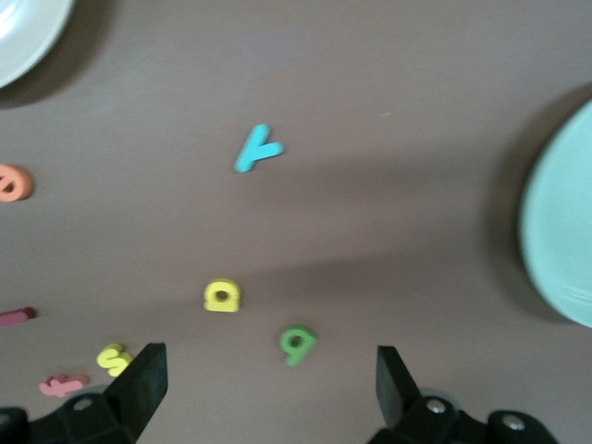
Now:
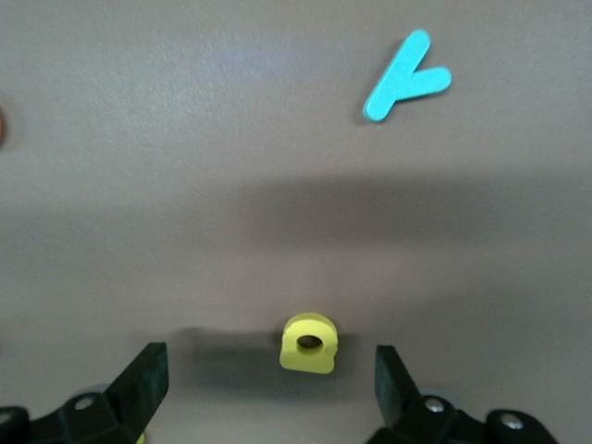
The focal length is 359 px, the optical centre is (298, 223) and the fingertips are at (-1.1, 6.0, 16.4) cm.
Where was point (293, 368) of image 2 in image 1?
[214, 310]
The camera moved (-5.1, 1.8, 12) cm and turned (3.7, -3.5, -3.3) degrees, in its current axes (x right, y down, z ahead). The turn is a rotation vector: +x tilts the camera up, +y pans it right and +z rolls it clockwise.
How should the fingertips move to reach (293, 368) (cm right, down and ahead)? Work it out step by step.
Same point in image 1: (214, 310)
Lens distortion: small
With the camera's turn undone = (214, 310) rotated by (-3.7, 3.5, 3.3) degrees = (230, 329)
Disparity in x = 230 − 293 = -63 px
Pixels from centre = 230 − 298 = -68 px
Depth = (focal length × move right − pixels from centre × move ahead) ÷ disparity = (359 × (-5.1) − (-68) × 12) ÷ (-63) = (-1830.9 − (-816)) ÷ (-63) = -1014.9 ÷ (-63) = 16.1 cm
Right of the camera = (x − centre x) × depth ÷ focal length = (293 − 298) × 16.1 ÷ 359 = -0.2 cm
Down from the camera = (y − centre y) × depth ÷ focal length = (368 − 223) × 16.1 ÷ 359 = 6.5 cm
From the fingertips = (right, down, depth) − fingertips = (-0.2, 6.5, 16.1) − (-1.1, 6.0, 16.4) = (0.9, 0.5, -0.3) cm
If I closed now, would that point be between the fingertips? yes
